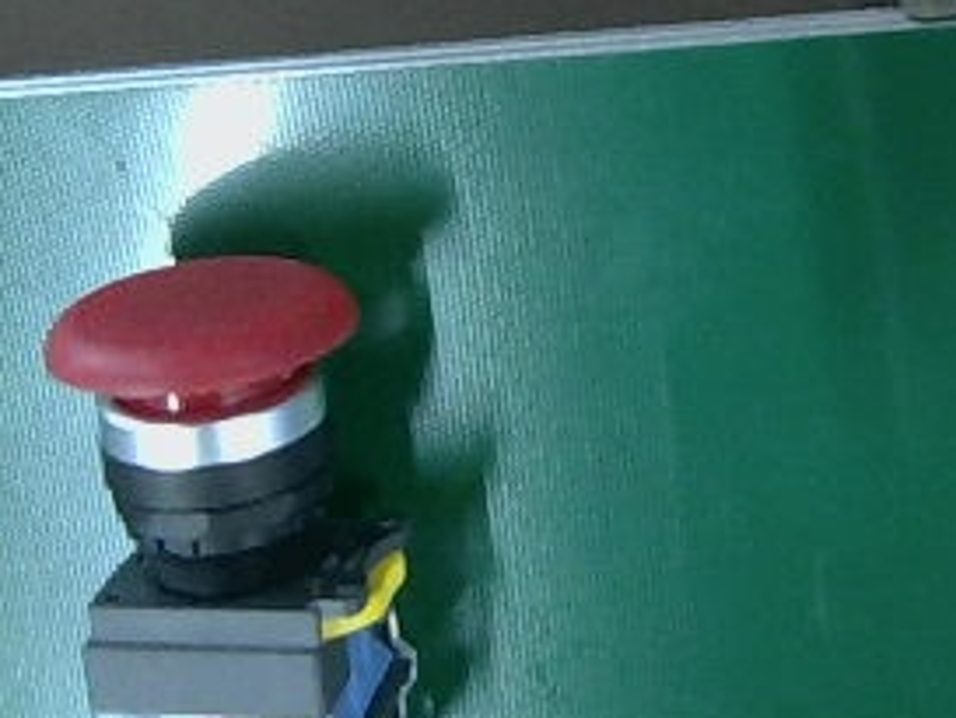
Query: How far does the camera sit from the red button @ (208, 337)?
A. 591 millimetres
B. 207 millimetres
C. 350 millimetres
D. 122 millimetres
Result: B
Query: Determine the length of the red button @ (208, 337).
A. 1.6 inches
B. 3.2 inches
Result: A
